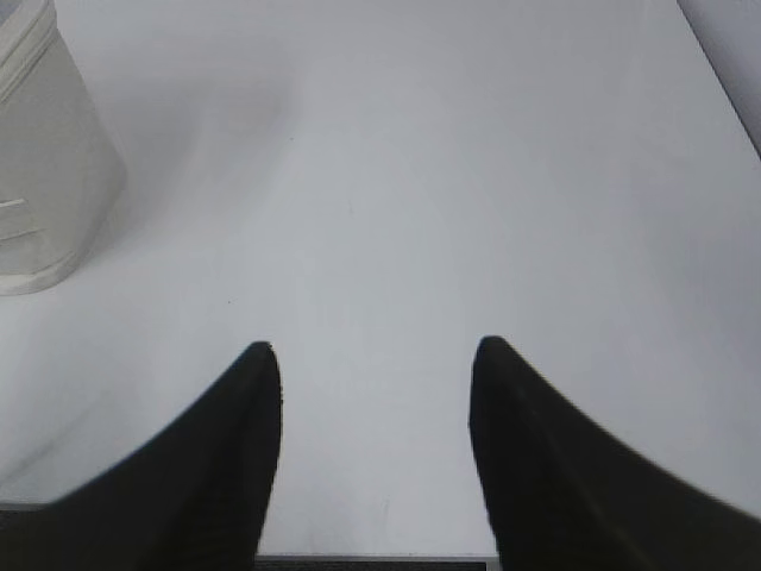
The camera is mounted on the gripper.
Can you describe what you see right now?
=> I see a mostly bare, pale tabletop with part of a light beige-grey container at the upper left and my two dark gripper fingers at the bottom.
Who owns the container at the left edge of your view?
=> I can't tell from the photo who owns it.
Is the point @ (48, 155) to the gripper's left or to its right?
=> Left.
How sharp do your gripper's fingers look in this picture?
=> Blurry and out of focus
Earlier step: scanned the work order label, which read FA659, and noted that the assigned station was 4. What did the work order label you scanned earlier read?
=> The work order label read FA659.
